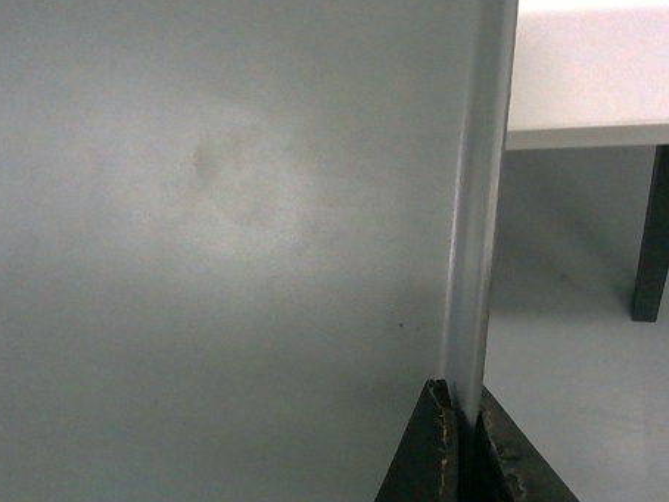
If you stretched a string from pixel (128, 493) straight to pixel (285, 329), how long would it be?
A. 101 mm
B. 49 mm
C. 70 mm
B.
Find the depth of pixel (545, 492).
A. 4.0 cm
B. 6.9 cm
B.
